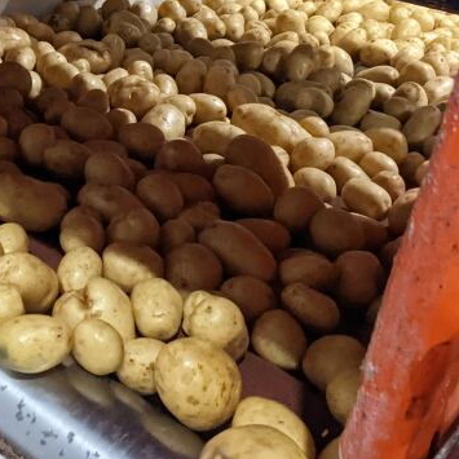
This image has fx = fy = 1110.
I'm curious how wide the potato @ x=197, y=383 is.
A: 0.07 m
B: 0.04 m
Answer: A
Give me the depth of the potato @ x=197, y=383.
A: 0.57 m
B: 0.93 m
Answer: B
